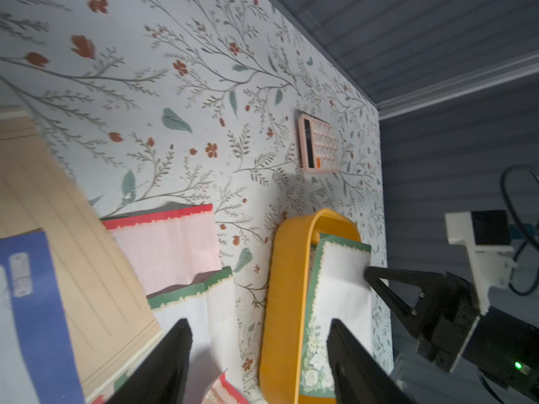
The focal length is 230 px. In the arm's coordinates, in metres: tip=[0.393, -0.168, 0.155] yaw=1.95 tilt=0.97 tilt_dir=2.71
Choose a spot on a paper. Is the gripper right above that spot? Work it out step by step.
Paper: at (338, 298)
Going straight down, the gripper lands at: (142, 285)
Error right in the image ≈ 0.204 m
Error up in the image ≈ -0.035 m
Image right, in the arm's axes = (cos(yaw), sin(yaw)) = (cos(1.95), sin(1.95)) = (-0.370, 0.929)
Image up, in the arm's axes = (-sin(yaw), cos(yaw)) = (-0.929, -0.370)
Move = error right × image right + error up × image up = 0.204 × (-0.370, 0.929) + (-0.035) × (-0.929, -0.370) = (-0.043, 0.202) m
Goal = tip + move = (0.393, -0.168) + (-0.043, 0.202) = (0.350, 0.034) m
Distance to move = √((-0.043)² + 0.202²) = 0.207 m
Lined up (within 0.02 m)? 0.207 ≥ 0.02, so no
